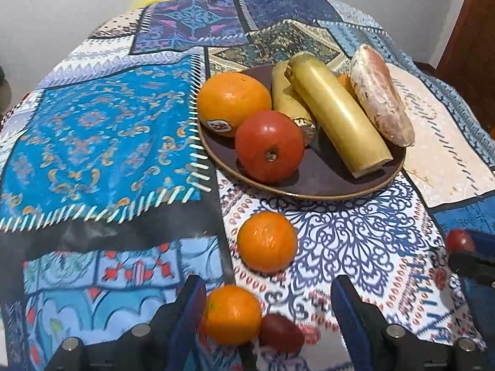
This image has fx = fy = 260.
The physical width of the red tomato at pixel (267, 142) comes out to 45 millimetres.
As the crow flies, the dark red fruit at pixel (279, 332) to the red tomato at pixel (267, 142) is 113 millimetres.
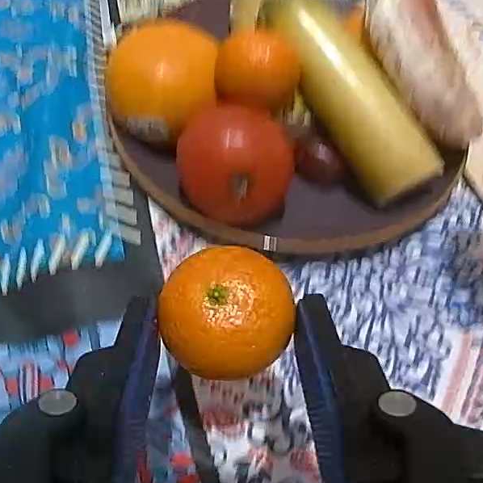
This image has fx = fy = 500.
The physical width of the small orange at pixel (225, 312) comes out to 32 millimetres.
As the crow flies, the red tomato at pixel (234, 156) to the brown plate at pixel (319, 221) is 57 millimetres.
